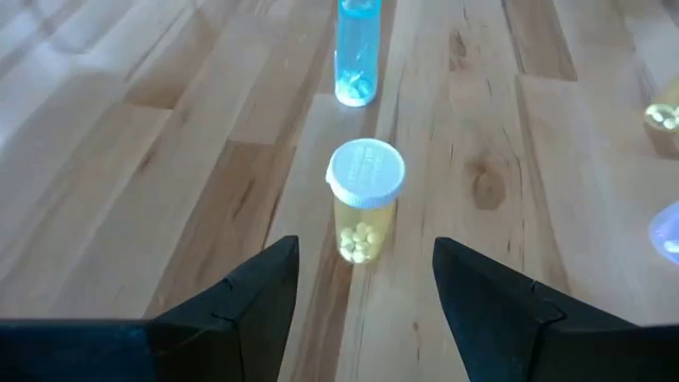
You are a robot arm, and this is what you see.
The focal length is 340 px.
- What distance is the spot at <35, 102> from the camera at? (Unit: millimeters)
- The spot at <35, 102> sits about 223 millimeters away.
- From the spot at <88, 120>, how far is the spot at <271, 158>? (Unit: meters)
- Estimated: 0.123 meters.
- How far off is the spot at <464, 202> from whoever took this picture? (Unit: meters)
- Estimated at 0.179 meters.
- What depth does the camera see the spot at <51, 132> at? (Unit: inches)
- 8.2 inches from the camera.
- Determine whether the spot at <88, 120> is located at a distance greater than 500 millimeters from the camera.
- no
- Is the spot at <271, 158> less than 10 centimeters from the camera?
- no
